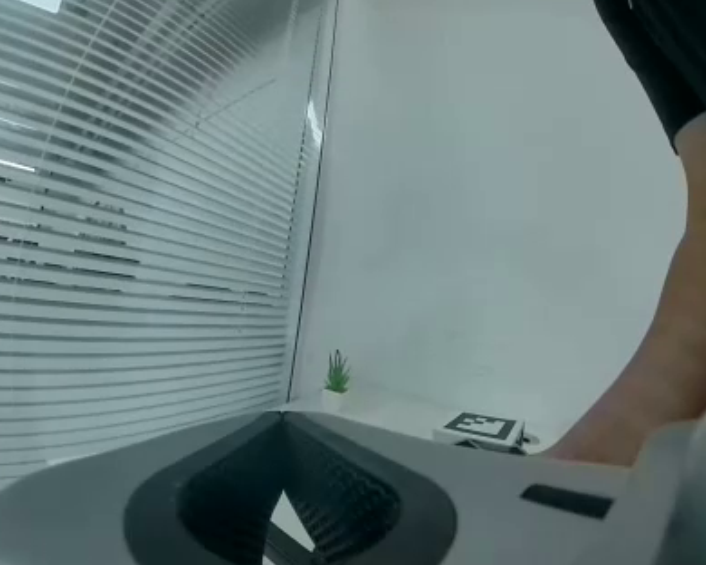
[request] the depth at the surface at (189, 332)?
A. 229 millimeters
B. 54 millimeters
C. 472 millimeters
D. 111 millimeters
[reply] C
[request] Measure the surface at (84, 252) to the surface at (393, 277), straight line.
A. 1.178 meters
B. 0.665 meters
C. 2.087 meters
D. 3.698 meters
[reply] B
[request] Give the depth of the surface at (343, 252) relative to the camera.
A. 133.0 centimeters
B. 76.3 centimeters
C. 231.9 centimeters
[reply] B
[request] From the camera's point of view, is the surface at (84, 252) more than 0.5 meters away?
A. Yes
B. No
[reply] B
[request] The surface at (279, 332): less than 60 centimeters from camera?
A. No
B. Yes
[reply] A
